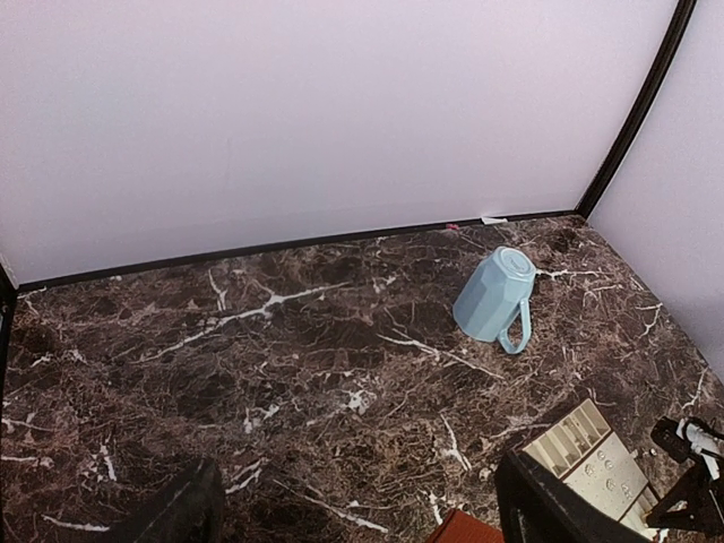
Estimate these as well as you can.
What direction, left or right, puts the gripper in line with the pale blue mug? right
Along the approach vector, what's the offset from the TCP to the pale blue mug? roughly 13.1 inches
